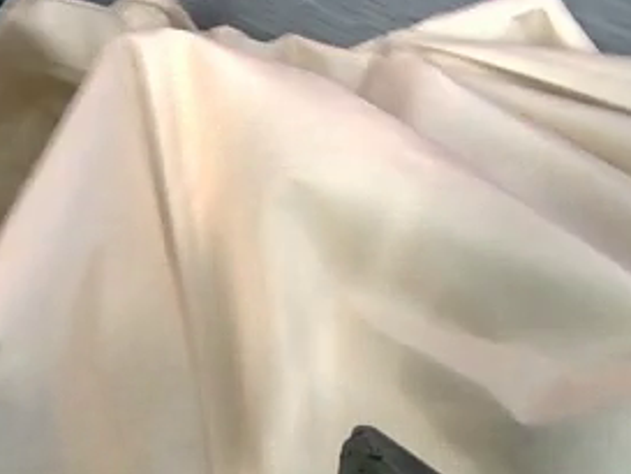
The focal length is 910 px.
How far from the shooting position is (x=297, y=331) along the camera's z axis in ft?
0.64

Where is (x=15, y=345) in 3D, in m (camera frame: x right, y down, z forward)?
(-0.053, 0.019, 0.154)

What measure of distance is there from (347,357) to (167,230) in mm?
47

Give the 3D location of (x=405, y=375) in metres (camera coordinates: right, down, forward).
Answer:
(0.018, 0.029, 0.191)

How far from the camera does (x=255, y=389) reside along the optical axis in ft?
0.65

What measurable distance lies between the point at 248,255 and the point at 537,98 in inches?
4.50

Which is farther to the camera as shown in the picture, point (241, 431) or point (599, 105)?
point (599, 105)

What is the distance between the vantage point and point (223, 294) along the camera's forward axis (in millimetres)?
194

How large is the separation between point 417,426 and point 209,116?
0.08 m

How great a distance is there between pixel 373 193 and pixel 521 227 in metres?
0.03

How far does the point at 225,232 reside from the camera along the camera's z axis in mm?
193

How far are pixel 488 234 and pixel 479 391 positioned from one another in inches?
1.26

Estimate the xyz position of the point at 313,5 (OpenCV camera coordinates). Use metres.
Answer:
(-0.002, -0.073, 0.301)

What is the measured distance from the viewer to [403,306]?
0.19 m

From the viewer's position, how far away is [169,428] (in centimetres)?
18.7

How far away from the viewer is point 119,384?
177 mm

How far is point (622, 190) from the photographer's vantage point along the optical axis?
9.70 inches

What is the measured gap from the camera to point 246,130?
0.627 feet

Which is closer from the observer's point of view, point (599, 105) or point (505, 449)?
point (505, 449)

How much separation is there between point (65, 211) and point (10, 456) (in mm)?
47

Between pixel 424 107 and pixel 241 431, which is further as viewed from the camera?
pixel 424 107
